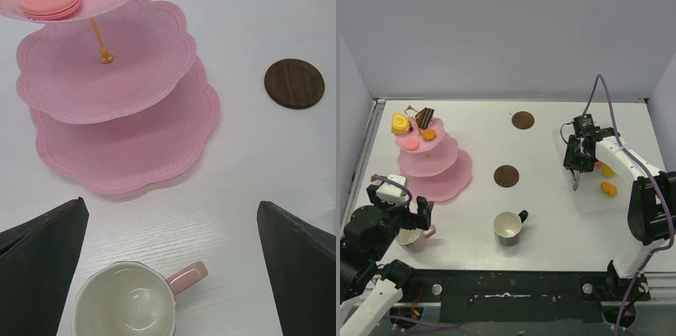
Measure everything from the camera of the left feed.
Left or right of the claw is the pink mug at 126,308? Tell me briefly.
left
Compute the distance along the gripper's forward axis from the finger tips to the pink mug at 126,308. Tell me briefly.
About 0.8 centimetres along the axis.
